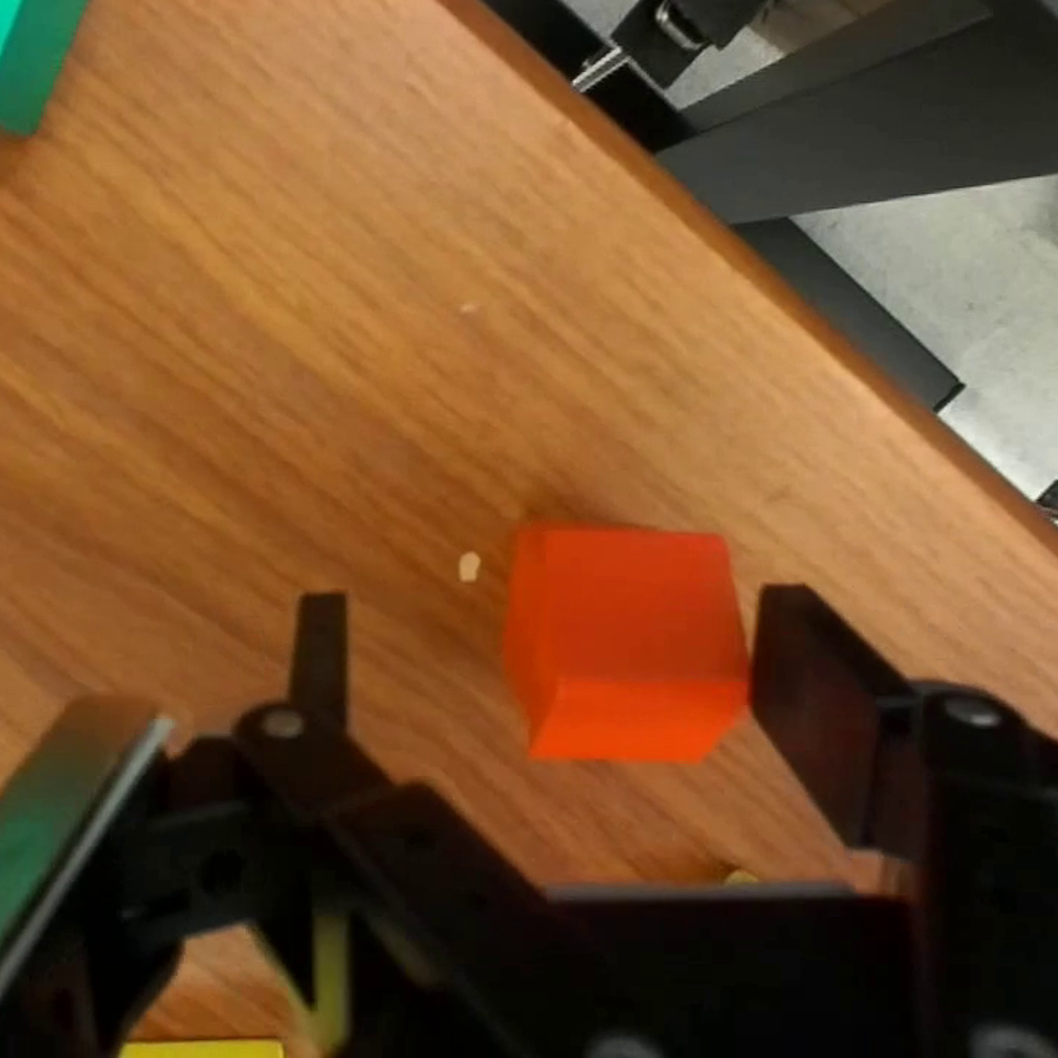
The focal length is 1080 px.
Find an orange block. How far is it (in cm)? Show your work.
Location: (626, 644)
Opposite edges: (624, 759), (628, 528)
Span in the image = sqrt((628 - 624)**2 + (759 - 528)**2) = 231 px
Actual span ~ 3.8 cm
Distance from the camera = focal length * actual span / span in the image = 1080 * 3.8 / 231 = 17.8 cm
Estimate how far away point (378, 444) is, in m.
0.20
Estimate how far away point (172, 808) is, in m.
0.11
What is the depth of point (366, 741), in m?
0.21
